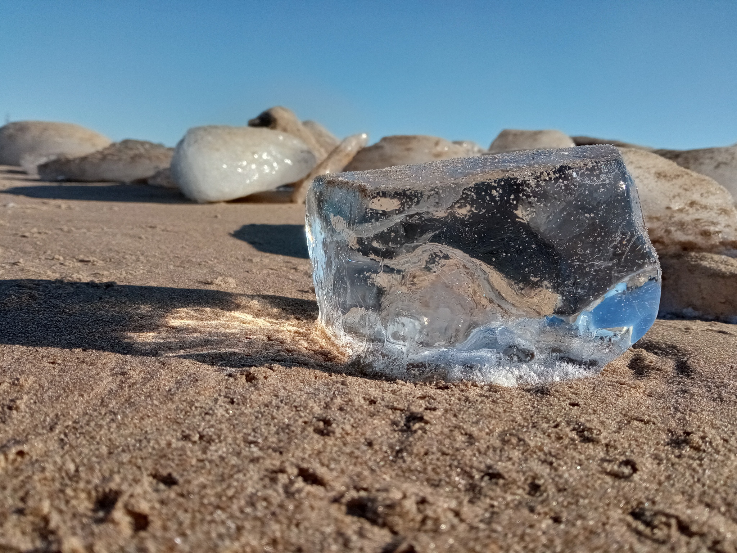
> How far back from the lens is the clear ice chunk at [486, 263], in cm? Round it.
32 cm.
